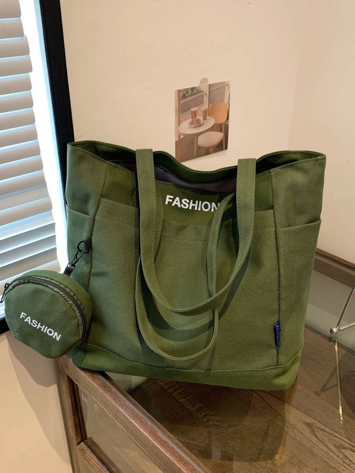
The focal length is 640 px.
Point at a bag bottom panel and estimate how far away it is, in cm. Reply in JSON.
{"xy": [191, 376], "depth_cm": 94.5}
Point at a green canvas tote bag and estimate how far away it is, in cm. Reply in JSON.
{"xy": [194, 264], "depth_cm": 94.1}
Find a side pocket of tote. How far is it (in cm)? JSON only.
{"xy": [294, 284], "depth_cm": 93.6}
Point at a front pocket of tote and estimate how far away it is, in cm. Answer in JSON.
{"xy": [117, 283], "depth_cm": 92.6}
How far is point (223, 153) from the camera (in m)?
1.218
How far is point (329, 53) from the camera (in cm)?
123.9
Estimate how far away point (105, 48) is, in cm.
96.6
